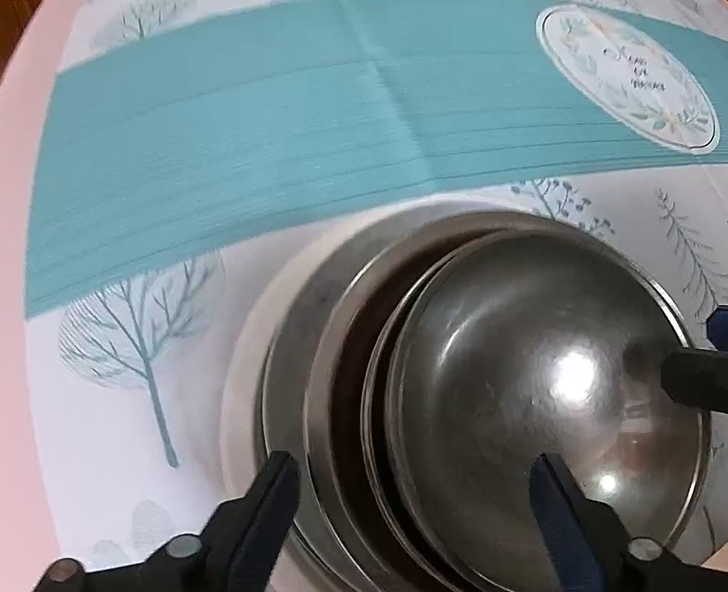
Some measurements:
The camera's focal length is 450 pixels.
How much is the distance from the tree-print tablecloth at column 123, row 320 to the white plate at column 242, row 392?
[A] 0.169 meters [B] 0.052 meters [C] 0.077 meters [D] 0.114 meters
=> C
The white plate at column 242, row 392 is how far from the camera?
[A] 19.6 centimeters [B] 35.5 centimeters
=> A
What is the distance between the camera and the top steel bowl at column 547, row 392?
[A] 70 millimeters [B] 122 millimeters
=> B
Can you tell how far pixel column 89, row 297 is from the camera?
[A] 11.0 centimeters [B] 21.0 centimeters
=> B
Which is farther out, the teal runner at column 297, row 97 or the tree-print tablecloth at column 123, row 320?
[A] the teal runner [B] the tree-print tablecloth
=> A
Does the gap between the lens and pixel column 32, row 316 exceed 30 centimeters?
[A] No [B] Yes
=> A
